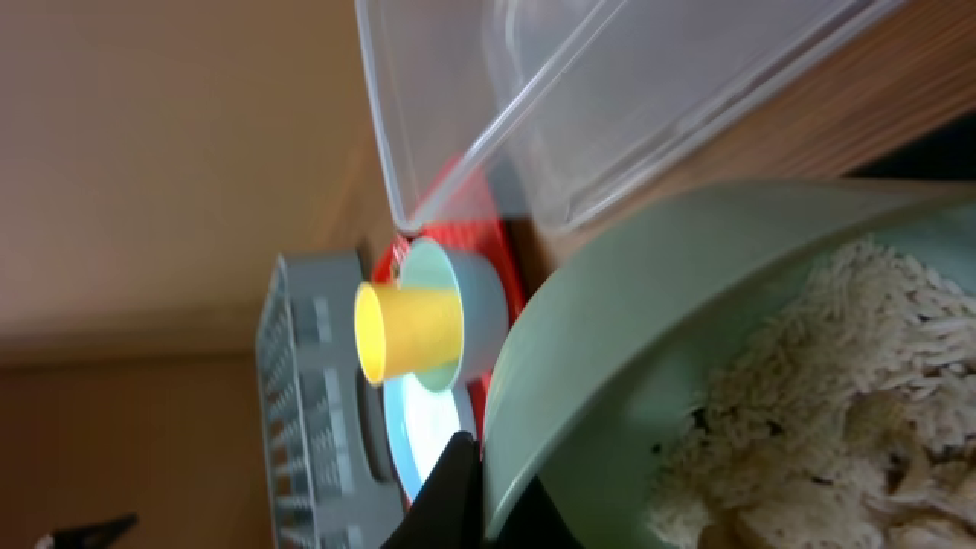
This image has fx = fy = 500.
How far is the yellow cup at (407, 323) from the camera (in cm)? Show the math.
Physical size: about 6.3 cm
Edges: (407, 287), (407, 372)
Apparent size = 372 - 287 = 85 px
Distance = focal length * physical size / apparent size = 500 * 6.3 / 85 = 37.1 cm
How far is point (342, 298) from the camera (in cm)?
65.6
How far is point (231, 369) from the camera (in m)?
1.106
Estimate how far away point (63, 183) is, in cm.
62.5
